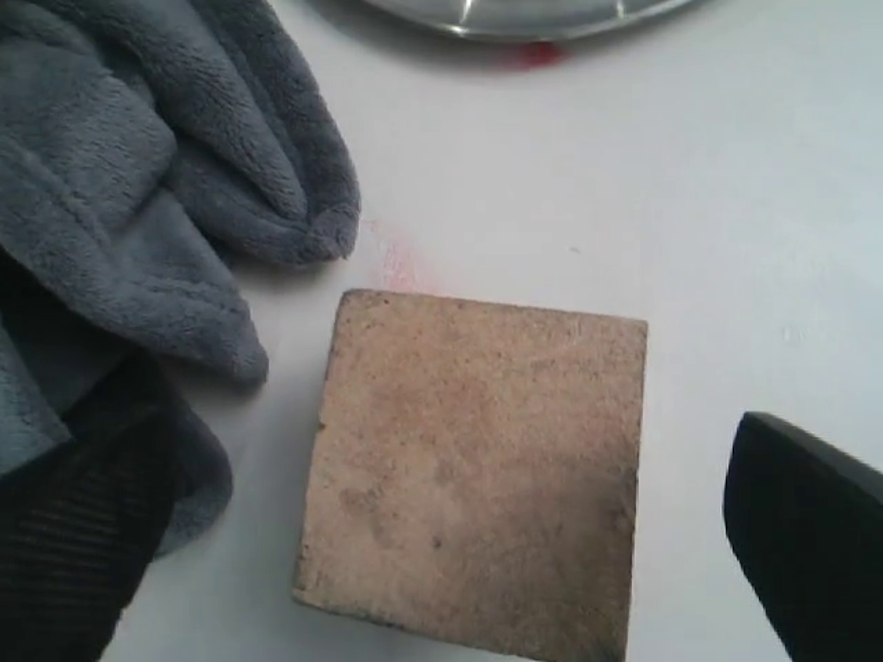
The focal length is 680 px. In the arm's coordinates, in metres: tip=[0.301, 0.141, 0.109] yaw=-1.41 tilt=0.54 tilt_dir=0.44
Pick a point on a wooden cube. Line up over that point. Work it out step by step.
Wooden cube: at (476, 470)
Spot straight below the gripper: (468, 475)
Offset right in the picture ≈ 0.001 m
Offset up in the picture ≈ 0.001 m
Picture right, in the arm's axes = (cos(yaw), sin(yaw)) = (cos(-1.41), sin(-1.41)) = (0.160, -0.987)
Picture up, in the arm's axes = (-sin(yaw), cos(yaw)) = (0.987, 0.160)
Move = offset right · picture right + offset up · picture up = 0.001 · (0.160, -0.987) + 0.001 · (0.987, 0.160) = (0.001, -0.001) m
New position = tip + move = (0.301, 0.141) + (0.001, -0.001) = (0.302, 0.140) m
Length of the move = √(0.001² + (-0.001)²) = 0.001 m
Lined up already (within 0.02 m)? 0.001 < 0.02, so yes
